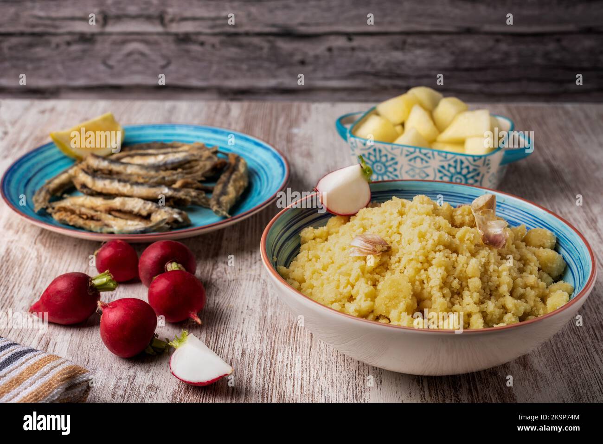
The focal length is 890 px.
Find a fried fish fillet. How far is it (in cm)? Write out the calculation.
Location: (149, 170)
Endpoints: (79, 165), (213, 172)
Span in the image = √((213 − 79)² + (172 − 165)²) = 134 px
Actual span ≈ 10.8 cm
Distance from the camera = focal length × actual span / span in the image = 890 × 10.8 / 134 = 71.7 cm
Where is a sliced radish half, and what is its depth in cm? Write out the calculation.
Location: (196, 361)
Endpoints: (169, 344), (222, 377)
Span in the image = √((222 − 169)² + (377 − 344)²) = 62 px
Actual span ≈ 3.6 cm
Distance from the camera = focal length × actual span / span in the image = 890 × 3.6 / 62 = 51.7 cm
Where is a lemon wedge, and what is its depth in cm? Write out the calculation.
Location: (90, 138)
Endpoints: (56, 144), (124, 131)
Span in the image = √((124 − 56)² + (144 − 131)²) = 69 px
Actual span ≈ 6.0 cm
Distance from the camera = focal length × actual span / span in the image = 890 × 6.0 / 69 = 77.4 cm
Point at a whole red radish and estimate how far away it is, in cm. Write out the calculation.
Location: (73, 297)
Endpoints: (34, 313), (114, 279)
Span in the image = √((114 − 34)² + (313 − 279)²) = 87 px
Actual span ≈ 5.4 cm
Distance from the camera = focal length × actual span / span in the image = 890 × 5.4 / 87 = 55.2 cm
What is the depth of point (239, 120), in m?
0.895
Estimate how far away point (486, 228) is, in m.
0.520
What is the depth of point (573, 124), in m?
0.872
